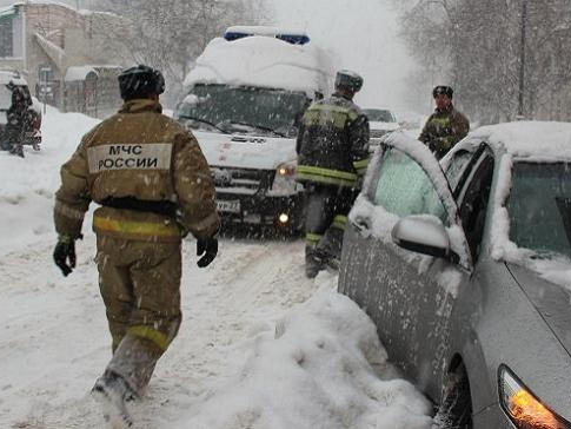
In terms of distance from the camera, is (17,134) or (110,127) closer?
(110,127)

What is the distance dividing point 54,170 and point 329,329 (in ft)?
36.9

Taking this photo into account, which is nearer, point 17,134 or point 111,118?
point 111,118

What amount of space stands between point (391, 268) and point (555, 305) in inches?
61.8

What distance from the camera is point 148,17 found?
50.9 m

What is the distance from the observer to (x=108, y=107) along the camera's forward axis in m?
59.1

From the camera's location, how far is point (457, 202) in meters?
4.35

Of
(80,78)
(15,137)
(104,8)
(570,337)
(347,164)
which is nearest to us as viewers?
(570,337)

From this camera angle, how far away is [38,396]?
4.63 metres

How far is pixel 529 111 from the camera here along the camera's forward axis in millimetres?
37122

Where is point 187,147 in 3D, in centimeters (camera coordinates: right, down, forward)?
(-48, -32, 424)

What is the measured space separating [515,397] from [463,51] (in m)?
41.5

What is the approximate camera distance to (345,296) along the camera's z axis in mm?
5410

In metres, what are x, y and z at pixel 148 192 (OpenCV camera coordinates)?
(-0.66, -0.10, 4.19)

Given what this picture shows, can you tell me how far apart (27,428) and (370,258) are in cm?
216

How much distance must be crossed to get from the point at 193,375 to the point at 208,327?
1.14 metres

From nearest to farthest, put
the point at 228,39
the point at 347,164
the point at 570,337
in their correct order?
the point at 570,337 < the point at 347,164 < the point at 228,39

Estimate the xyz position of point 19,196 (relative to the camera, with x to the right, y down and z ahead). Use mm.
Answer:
(-3412, -234, 11092)

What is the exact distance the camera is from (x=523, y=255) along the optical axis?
11.8 feet

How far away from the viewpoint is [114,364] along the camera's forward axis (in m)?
4.08

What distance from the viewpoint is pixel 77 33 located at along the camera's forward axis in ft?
177

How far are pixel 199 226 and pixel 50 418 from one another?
1220 mm

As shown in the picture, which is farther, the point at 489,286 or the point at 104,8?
the point at 104,8
